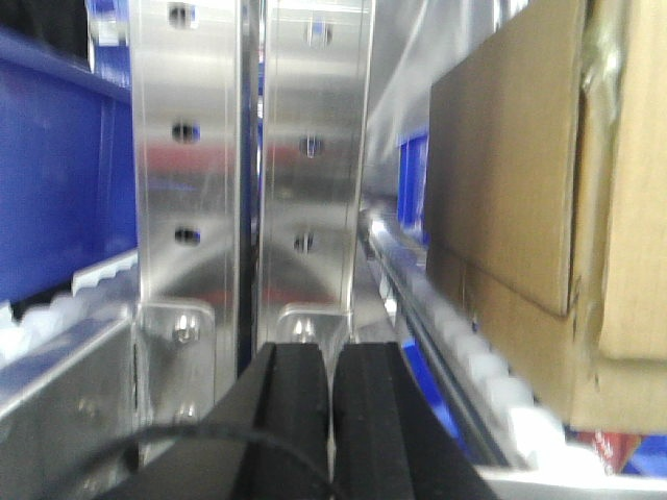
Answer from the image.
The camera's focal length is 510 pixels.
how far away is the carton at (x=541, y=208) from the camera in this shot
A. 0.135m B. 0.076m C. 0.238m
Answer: C
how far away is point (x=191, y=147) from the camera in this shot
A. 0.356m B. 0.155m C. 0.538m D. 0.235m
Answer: D
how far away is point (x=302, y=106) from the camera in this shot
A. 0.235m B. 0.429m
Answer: A
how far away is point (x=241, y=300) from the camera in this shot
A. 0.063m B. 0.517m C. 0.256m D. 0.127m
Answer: C
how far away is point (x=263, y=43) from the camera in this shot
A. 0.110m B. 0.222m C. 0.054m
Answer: B
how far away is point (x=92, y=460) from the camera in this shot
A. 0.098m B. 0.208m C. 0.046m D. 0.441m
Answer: B
